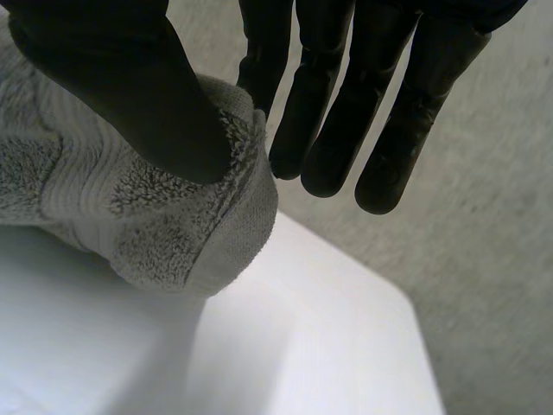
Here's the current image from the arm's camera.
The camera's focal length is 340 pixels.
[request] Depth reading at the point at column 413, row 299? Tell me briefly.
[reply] 27.1 inches, roughly.
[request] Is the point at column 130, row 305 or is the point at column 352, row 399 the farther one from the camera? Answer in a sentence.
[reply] The point at column 352, row 399 is deeper.
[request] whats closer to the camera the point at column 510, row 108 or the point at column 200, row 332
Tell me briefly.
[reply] Looks like the point at column 200, row 332.
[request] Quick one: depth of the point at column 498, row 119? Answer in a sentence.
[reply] The camera is 22.9 inches from the point at column 498, row 119.
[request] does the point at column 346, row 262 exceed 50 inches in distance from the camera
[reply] Nope.
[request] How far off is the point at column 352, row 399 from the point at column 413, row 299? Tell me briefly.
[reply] About 15.5 inches, straight-line.
